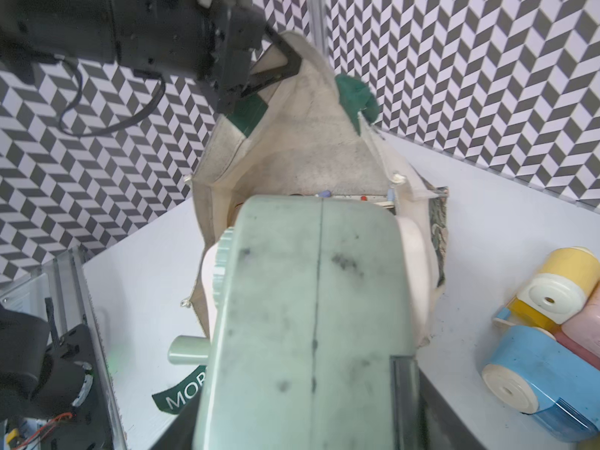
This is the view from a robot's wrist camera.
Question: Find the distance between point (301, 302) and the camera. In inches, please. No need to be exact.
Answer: 3 in

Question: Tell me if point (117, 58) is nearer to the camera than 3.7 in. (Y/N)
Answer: N

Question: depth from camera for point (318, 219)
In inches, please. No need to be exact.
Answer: 3 in

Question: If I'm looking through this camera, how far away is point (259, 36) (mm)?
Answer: 184 mm

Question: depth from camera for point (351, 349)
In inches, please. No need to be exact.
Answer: 3 in

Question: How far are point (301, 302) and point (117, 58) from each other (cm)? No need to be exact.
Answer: 19 cm

